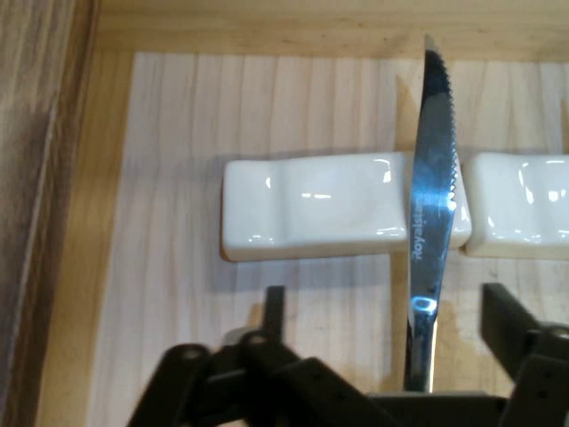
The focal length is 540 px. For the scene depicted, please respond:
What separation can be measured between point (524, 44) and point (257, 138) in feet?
0.44

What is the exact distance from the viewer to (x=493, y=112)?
26.0 cm

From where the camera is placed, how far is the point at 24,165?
0.474ft

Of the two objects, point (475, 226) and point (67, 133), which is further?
point (475, 226)

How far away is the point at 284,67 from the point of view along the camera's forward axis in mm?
276

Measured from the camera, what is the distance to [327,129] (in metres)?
0.27

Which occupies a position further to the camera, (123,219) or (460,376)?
(123,219)

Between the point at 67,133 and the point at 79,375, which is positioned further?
the point at 79,375

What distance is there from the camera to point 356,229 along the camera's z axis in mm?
230

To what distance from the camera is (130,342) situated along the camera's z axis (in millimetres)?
239

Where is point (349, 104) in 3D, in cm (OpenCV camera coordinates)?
(3.2, -5.4, 26.9)

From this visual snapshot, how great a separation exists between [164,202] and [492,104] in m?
0.17

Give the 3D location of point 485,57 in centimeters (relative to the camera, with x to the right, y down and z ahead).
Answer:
(9.8, -7.6, 26.6)

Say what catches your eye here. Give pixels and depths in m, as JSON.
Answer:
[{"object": "knife", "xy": [433, 178], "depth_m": 0.226}]

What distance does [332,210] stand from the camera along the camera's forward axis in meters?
0.23

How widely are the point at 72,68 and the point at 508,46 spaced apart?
200 millimetres

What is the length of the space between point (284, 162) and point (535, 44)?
0.13 m

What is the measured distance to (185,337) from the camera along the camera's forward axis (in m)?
0.24
